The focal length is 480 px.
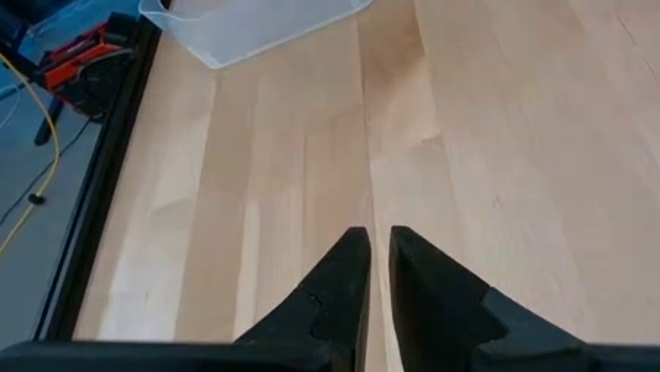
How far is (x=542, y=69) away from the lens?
0.886 ft

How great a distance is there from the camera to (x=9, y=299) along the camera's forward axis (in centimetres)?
205.5

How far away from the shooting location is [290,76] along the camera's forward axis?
1.254 feet

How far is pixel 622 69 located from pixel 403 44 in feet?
0.470

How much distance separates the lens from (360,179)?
0.295 m

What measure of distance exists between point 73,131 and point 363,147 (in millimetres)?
2721

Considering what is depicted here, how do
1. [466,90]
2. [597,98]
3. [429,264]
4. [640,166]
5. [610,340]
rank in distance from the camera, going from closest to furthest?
[429,264] → [610,340] → [640,166] → [597,98] → [466,90]

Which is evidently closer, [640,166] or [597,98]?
[640,166]

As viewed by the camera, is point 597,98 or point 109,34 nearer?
point 597,98

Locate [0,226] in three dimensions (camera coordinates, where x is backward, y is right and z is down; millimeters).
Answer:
(-2461, -1709, 207)

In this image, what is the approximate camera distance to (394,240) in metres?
0.098

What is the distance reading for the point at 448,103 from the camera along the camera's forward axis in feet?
0.953

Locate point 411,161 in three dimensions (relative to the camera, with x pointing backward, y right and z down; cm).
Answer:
(-28.2, 4.9, -1.5)

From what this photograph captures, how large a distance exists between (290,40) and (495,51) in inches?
7.31

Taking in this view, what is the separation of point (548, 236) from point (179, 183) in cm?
27.5

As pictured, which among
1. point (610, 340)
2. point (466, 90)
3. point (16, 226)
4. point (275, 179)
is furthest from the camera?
point (16, 226)

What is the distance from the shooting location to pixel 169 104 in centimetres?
45.2

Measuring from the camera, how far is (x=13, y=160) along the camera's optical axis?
2.824m

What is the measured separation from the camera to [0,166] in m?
2.871

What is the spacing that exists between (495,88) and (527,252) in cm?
10.5

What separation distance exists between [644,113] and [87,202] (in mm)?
408

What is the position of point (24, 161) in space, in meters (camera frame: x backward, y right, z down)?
(-2.738, -1.777, -0.142)

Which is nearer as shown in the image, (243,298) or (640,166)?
(640,166)
